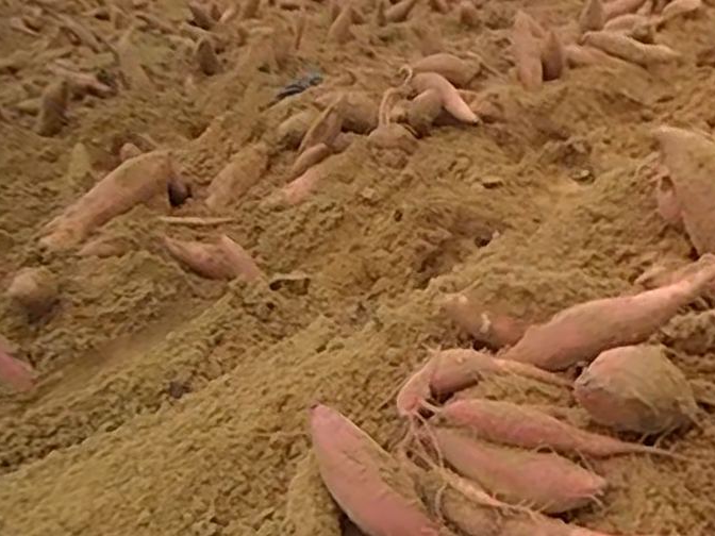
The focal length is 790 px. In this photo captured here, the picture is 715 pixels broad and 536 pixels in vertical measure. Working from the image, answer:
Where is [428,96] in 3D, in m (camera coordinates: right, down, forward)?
(0.149, -0.362, 1.681)

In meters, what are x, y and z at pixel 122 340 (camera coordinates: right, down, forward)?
(-0.336, 0.105, 1.131)

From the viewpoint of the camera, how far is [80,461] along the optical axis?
0.851 m

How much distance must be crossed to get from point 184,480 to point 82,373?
1.347 feet

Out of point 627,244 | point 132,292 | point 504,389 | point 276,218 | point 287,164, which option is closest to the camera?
point 504,389

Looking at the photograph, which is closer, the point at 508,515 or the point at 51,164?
the point at 508,515

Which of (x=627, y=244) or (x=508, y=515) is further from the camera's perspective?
(x=627, y=244)

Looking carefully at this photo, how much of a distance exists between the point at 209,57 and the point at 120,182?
1280mm

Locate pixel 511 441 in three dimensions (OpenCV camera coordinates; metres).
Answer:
(0.126, 0.143, 0.655)

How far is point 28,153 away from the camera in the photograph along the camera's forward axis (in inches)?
73.98

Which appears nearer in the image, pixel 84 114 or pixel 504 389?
pixel 504 389

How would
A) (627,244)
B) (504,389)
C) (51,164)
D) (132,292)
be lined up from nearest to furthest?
(504,389), (627,244), (132,292), (51,164)

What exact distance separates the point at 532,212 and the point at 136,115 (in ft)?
3.997

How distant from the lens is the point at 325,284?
47.20 inches

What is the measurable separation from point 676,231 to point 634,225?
0.171 feet

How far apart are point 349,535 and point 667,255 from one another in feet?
1.886

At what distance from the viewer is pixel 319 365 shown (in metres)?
0.865

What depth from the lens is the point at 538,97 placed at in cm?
188.3

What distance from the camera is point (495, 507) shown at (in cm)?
64.2

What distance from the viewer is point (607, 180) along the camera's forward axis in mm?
1134

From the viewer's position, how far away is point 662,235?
1.032 metres

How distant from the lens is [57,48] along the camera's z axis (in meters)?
2.608

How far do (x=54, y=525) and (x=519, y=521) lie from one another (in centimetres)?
42.1
